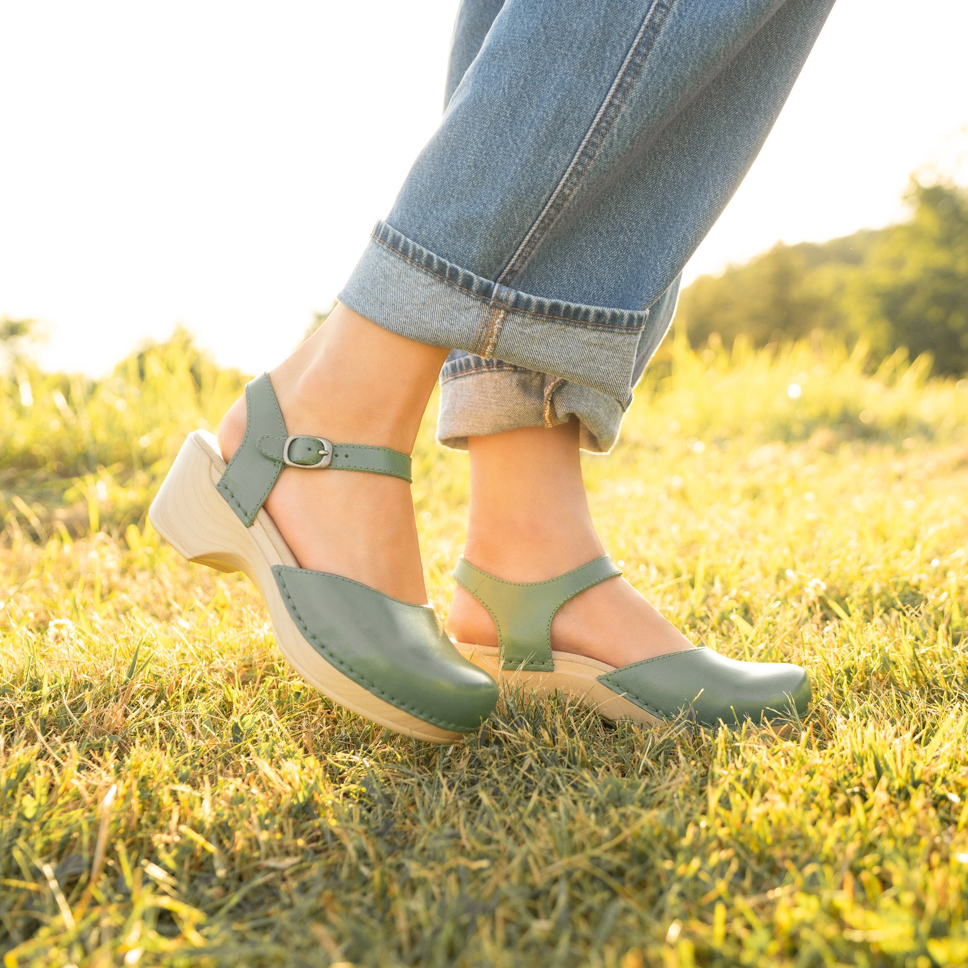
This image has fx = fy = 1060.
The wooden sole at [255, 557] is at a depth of 65.9 cm.
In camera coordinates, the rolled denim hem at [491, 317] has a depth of 60.4 cm.
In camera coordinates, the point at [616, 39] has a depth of 58.3 cm.
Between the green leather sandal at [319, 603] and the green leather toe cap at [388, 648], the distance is 5.1 cm.
